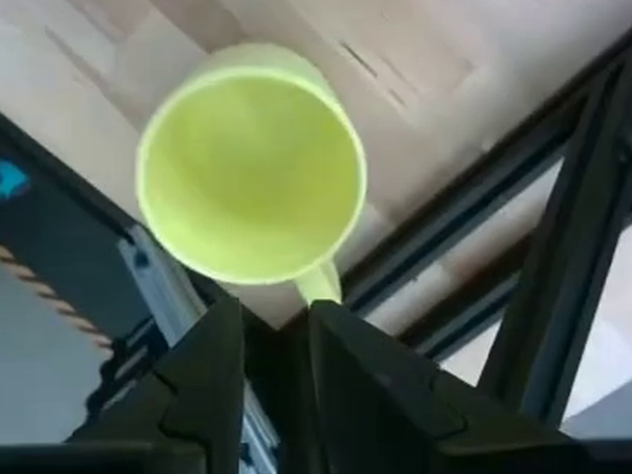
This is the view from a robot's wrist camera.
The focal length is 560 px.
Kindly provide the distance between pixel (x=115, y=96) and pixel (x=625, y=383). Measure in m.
0.377 m
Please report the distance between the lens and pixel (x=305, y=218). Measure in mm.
264 mm
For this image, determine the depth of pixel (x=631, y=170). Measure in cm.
24.2 cm
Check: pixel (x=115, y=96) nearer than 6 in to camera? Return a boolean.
False
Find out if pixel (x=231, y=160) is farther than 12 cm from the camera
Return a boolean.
True
